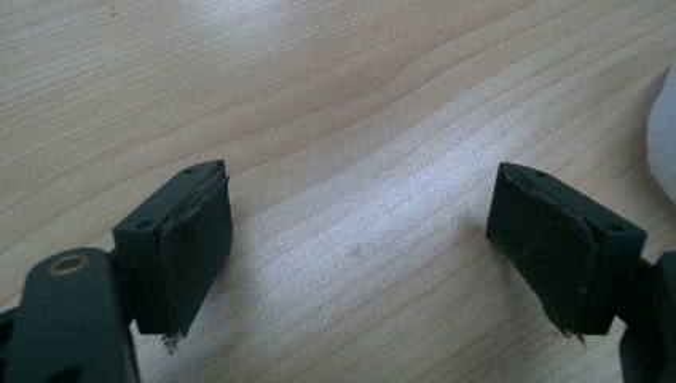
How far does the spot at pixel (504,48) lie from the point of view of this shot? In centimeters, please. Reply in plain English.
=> From the lens, the spot at pixel (504,48) is about 13.8 cm away.
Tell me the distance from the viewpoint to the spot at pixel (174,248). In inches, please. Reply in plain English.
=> The z-distance from the camera to the spot at pixel (174,248) is 2.5 in.
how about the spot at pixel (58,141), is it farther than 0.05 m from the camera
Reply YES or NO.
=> YES.
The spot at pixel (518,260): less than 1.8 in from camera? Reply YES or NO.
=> NO.
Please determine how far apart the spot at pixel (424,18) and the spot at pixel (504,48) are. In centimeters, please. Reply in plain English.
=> The segment joining the spot at pixel (424,18) and the spot at pixel (504,48) has a length of 3.5 cm.
